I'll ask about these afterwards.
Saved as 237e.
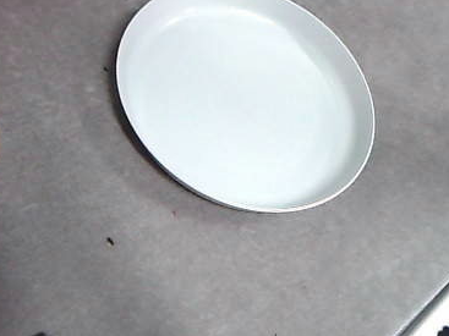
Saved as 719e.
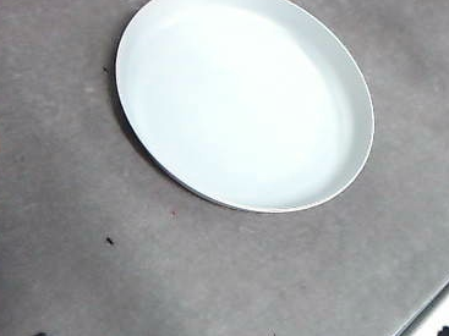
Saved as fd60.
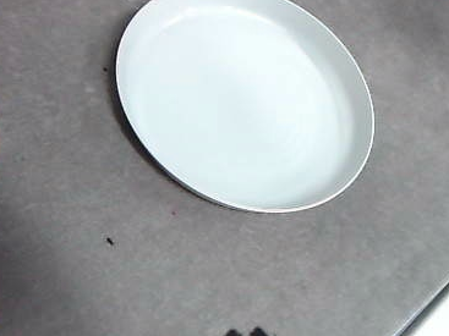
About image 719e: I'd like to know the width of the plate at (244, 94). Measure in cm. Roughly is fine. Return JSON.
{"estimate_cm": 19}
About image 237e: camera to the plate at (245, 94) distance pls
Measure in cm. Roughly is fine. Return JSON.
{"estimate_cm": 40}
